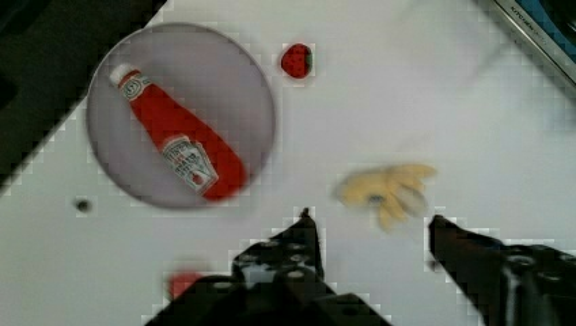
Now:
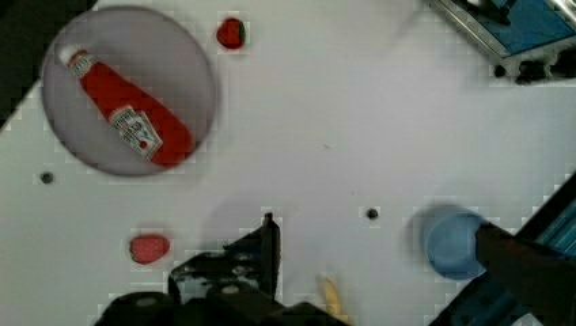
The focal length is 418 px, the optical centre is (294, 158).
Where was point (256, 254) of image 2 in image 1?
on the gripper
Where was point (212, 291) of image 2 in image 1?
on the gripper
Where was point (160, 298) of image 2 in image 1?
on the gripper
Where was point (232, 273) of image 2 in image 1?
on the gripper
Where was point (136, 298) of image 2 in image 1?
on the gripper
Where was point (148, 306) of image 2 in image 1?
on the gripper
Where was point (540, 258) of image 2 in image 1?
on the gripper
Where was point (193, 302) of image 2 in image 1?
on the gripper
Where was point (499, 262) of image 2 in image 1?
on the gripper
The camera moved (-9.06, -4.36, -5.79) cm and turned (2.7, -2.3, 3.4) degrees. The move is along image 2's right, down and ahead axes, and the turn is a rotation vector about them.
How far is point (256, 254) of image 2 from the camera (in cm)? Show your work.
Same point in image 1: it moves with the camera, so can't triangulate
Estimated depth ~ 12.5 cm
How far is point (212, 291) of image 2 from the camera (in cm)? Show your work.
Same point in image 1: it moves with the camera, so can't triangulate
Estimated depth ~ 10.2 cm
